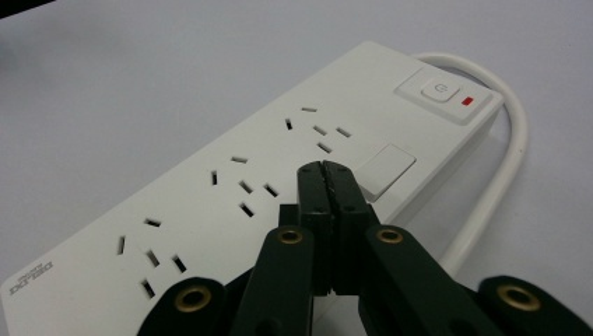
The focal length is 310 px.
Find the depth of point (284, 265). 2.4 inches.
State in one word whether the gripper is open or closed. Closed
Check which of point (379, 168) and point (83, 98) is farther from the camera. Point (83, 98).
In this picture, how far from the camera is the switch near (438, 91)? 5.8 inches.
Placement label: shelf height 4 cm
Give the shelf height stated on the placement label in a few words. 4 cm
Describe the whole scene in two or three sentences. A power strip with several sockets lies diagonally on a plain, pale grey surface, with its cord curving around one end. A dark gripper with brass-coloured pivots reaches in from the bottom of the view, its fingertips in front of the strip.
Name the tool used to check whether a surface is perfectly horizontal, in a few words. A spirit level
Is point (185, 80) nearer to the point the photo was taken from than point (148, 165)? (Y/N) N.
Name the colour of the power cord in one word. White
